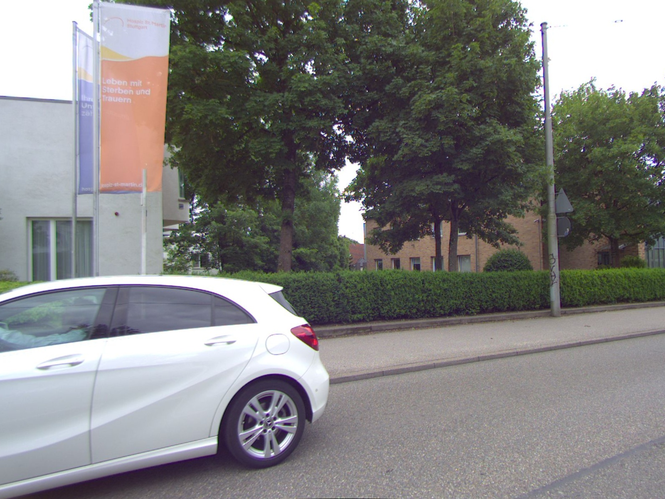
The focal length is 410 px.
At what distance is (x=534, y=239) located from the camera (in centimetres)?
2464

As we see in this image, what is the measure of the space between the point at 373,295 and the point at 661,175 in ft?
56.3

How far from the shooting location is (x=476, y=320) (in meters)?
11.1

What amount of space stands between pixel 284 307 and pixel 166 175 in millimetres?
18166

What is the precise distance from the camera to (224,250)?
91.6ft

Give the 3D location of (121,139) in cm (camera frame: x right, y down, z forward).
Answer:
(-443, -222, 884)

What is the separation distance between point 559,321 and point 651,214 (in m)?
12.7

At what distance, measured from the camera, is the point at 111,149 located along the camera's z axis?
28.9 feet

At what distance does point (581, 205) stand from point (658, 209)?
25.3 ft

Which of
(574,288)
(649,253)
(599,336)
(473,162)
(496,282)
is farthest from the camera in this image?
(649,253)

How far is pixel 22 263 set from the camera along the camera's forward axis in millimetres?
15420

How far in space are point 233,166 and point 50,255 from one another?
7.46 meters

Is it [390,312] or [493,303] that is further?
[493,303]

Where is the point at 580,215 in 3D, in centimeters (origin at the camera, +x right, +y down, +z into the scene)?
(1252, -164, 2014)

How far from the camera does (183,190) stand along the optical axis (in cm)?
3334

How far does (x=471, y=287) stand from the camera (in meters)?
11.6

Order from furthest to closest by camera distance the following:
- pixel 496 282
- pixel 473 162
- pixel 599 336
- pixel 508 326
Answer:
pixel 496 282, pixel 473 162, pixel 508 326, pixel 599 336

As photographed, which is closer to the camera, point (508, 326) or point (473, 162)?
point (508, 326)

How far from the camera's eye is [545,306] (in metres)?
13.5

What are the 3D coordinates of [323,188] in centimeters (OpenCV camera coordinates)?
(-81, -529, 3703)

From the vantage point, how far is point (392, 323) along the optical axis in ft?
32.5

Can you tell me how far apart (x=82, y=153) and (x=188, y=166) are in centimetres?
427
